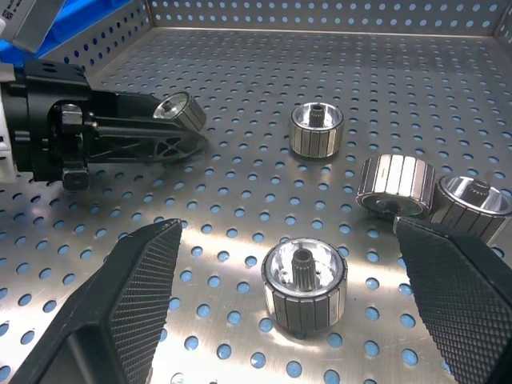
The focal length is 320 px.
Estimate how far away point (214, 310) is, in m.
0.16
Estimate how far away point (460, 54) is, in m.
0.34
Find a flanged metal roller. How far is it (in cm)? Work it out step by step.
Pixel: (302, 270)
Endpoints: (304, 238), (304, 331)
Span in pixels = 331 - 238 = 93 px
Actual span: about 4.2 cm
Distance from the camera = focal length * actual span / span in pixels = 320 * 4.2 / 93 = 14.5 cm
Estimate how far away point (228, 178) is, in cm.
22.8
